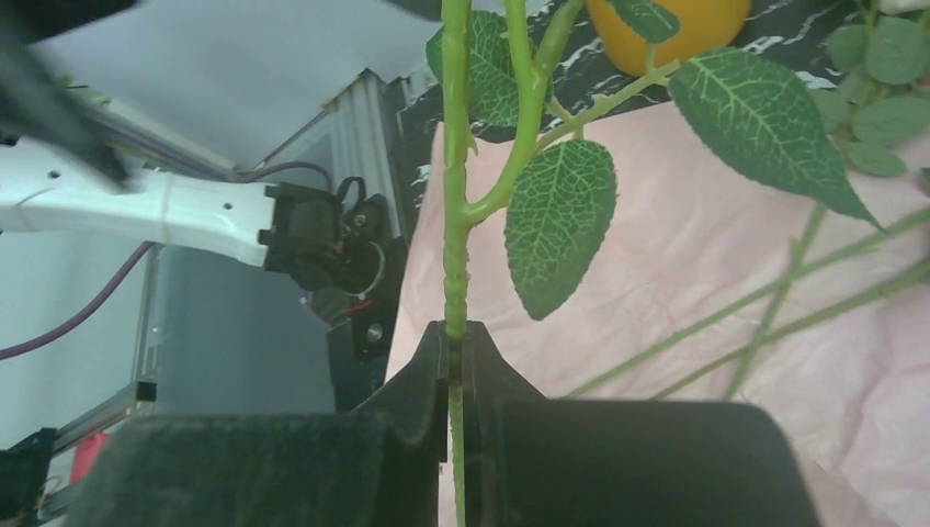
To push the stem located at (798, 249) aside, should the gripper travel along the left or right part of the frame?
Answer:
right
Pushing it away from the image centre, which direction does the yellow vase located at (715, 24) go: right or left?
Answer:
right
